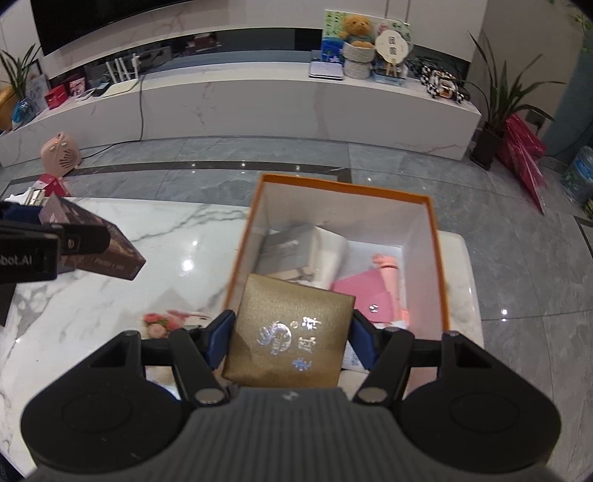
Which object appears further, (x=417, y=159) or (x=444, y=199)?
(x=417, y=159)

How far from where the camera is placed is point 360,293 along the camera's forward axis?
0.324 m

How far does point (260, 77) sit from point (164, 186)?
24.49 inches

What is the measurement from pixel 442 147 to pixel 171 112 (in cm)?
134.6

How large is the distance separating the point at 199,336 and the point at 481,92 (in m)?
1.637

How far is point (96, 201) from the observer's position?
0.470m

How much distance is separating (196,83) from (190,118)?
0.197 m

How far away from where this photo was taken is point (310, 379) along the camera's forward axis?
0.370 feet

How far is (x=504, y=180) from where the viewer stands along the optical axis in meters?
1.174

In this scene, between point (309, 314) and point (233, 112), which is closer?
point (309, 314)

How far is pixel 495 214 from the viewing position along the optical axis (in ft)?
3.373

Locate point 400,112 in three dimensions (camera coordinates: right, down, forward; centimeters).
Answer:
(47.9, -61.7, 106.6)

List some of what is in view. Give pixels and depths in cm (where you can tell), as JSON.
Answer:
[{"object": "white TV bench", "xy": [297, 104], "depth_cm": 109.6}, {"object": "floral card", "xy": [167, 321], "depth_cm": 27.7}, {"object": "pink heater", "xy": [61, 154]}, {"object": "open orange container", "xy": [345, 187], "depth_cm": 32.7}, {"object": "grey box", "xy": [293, 247], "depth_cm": 35.1}, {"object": "gold box", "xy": [289, 330], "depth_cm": 12.0}]

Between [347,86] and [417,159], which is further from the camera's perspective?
[417,159]

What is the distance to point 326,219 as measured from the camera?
382mm

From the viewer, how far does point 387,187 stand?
1.082 m

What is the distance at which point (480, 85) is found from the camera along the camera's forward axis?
1042mm

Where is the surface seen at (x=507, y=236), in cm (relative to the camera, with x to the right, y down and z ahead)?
(95.5, -6.5, 95.9)
